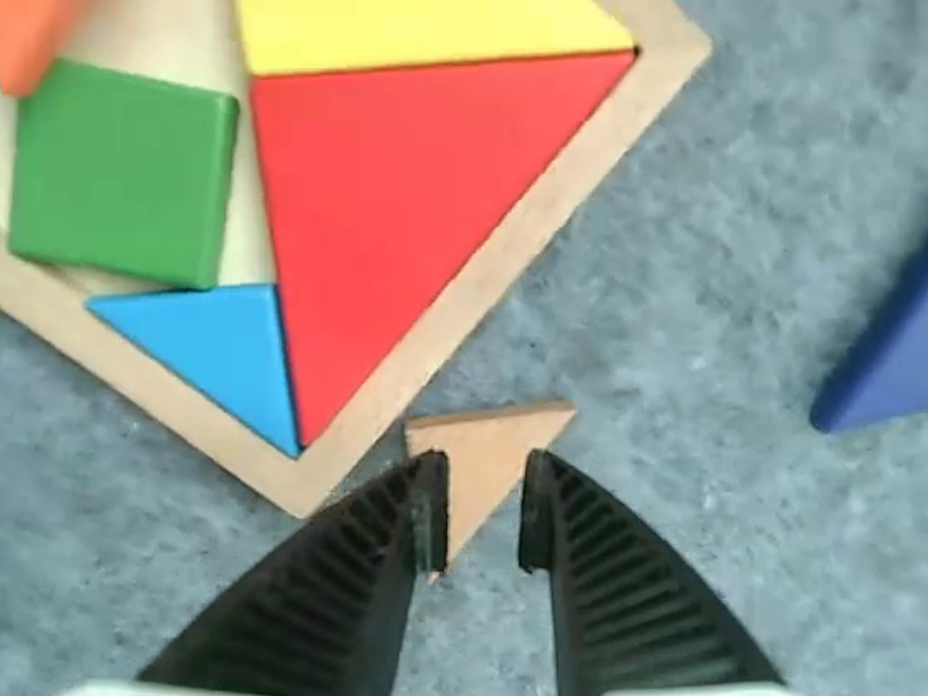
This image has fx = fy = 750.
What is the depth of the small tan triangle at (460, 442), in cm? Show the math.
True span ≈ 2.2 cm
Endpoints: (428, 416), (512, 486)
Span in pixels = sqrt((512 - 428)^2 + (486 - 416)^2) = 109 px
Distance from the camera = focal length * true span / span in pixels = 750 * 2.2 / 109 = 15.1 cm
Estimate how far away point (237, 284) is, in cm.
14.5
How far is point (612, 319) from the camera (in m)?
0.154
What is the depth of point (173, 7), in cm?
13.4
